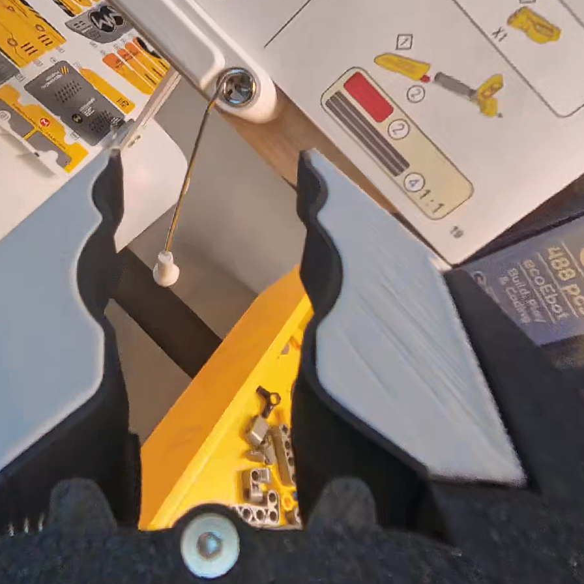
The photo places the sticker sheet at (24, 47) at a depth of 10.6 inches.
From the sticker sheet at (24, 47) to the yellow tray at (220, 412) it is 9.4 inches.
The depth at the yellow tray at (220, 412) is 7.4 inches.
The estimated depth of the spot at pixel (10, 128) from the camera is 9.7 inches.
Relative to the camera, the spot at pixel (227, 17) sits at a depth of 5.5 inches.
